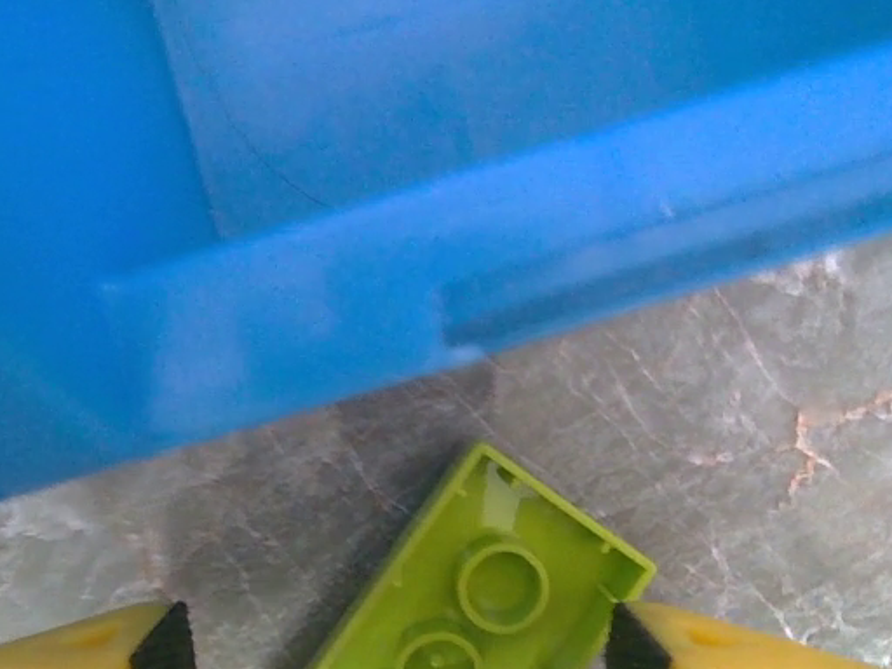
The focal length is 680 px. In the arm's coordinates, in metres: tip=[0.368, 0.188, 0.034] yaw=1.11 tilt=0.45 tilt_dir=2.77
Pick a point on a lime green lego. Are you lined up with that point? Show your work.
Lime green lego: pixel (460, 662)
Going straight down, the gripper lands at: (402, 611)
Error right in the picture ≈ 0.008 m
Error up in the picture ≈ -0.008 m
Picture right, in the arm's axes = (cos(yaw), sin(yaw)) = (cos(1.11), sin(1.11)) = (0.445, 0.896)
Picture up, in the arm's axes = (-sin(yaw), cos(yaw)) = (-0.896, 0.445)
Move = error right × picture right + error up × picture up = 0.008 × (0.445, 0.896) + (-0.008) × (-0.896, 0.445) = (0.011, 0.004) m
Goal = tip + move = (0.368, 0.188) + (0.011, 0.004) = (0.379, 0.192) m
Length of the move = √(0.011² + 0.004²) = 0.012 m
Lined up (within 0.02 m)? 0.012 < 0.02, so yes
